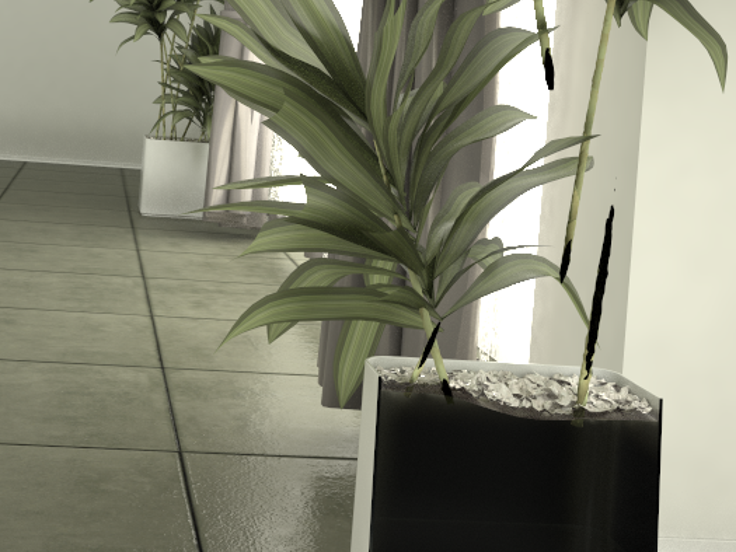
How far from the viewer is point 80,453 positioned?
2239mm

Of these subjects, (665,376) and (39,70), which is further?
(39,70)

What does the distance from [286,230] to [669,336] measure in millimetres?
775

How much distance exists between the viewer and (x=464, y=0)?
2.25 m

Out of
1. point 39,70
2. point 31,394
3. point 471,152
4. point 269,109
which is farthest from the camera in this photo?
point 39,70

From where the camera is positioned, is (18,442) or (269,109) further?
(18,442)

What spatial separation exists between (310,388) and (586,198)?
0.95 metres

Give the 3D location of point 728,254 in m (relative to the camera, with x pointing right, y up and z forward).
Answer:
(0.56, 0.04, 2.02)

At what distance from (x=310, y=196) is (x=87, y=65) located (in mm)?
6780

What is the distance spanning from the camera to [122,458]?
224 cm

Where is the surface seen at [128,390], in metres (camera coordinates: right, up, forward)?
(-0.51, -0.24, 2.68)

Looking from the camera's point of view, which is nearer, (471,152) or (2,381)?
(471,152)

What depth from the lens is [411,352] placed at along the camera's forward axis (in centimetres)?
235

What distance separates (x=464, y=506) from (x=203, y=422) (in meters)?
0.96

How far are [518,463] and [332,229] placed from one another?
0.40 meters

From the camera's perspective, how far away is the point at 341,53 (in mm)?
1562

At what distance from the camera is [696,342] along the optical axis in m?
2.03

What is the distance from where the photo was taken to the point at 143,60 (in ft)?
26.2

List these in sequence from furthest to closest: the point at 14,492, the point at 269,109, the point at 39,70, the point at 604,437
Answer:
1. the point at 39,70
2. the point at 14,492
3. the point at 604,437
4. the point at 269,109

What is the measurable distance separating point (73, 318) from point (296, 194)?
134 cm

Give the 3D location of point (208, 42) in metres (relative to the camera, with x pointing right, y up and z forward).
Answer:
(-0.71, 1.04, 5.46)

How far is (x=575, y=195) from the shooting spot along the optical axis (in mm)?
1524

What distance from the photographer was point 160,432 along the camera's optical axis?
7.92 feet
